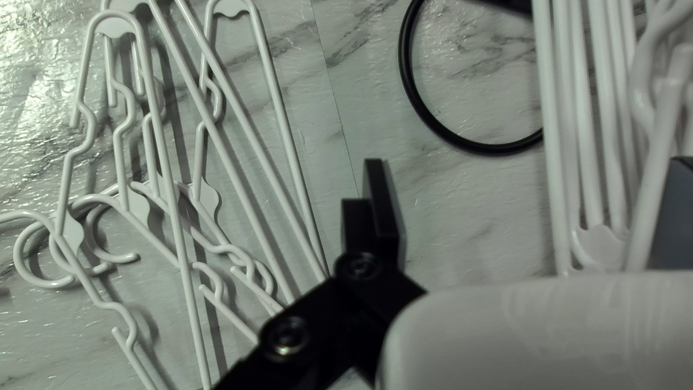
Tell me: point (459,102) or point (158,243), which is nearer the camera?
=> point (158,243)
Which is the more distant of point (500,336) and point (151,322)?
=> point (151,322)
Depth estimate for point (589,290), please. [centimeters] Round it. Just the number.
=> 8
